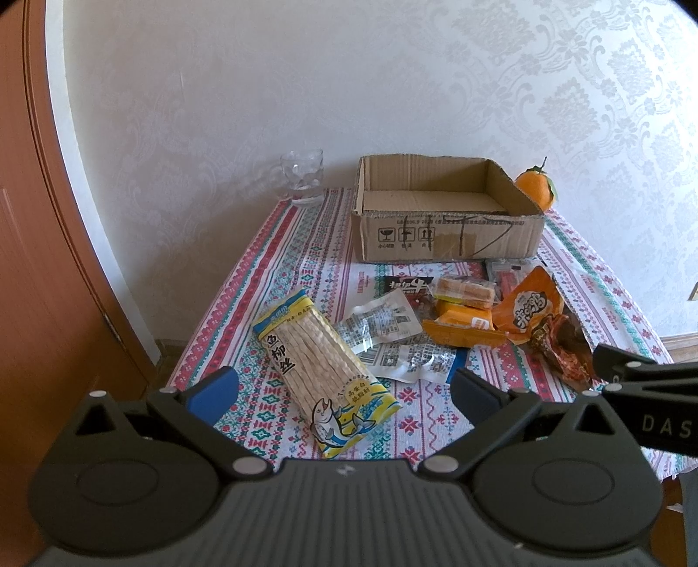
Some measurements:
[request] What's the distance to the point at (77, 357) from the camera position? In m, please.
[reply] about 0.613 meters
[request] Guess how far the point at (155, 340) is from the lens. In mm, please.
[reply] about 987 millimeters
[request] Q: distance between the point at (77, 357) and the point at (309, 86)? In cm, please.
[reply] about 83.6 centimeters
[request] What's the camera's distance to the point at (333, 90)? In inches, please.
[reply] about 20.4 inches
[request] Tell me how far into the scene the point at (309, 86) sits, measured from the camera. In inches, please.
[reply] about 20.2 inches
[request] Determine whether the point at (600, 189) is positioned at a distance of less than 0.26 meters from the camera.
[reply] no
